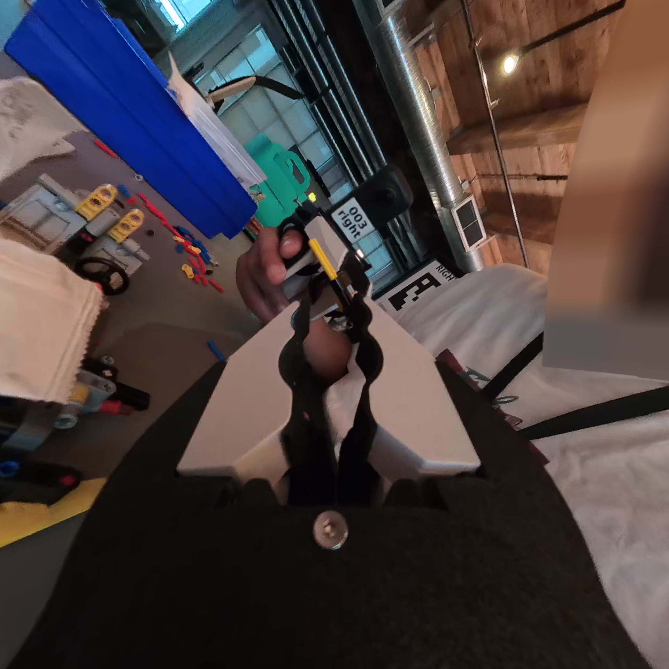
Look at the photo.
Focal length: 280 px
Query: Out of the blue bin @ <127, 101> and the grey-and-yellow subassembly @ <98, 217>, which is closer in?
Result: grey-and-yellow subassembly
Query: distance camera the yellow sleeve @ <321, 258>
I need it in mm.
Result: 163
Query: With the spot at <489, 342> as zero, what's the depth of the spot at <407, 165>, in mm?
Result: 4239
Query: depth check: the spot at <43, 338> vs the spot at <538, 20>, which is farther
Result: spot at <538, 20>
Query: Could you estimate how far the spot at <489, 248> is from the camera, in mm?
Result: 4544
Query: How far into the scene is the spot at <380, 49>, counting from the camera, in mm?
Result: 2966
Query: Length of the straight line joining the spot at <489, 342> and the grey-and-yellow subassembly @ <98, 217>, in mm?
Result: 372
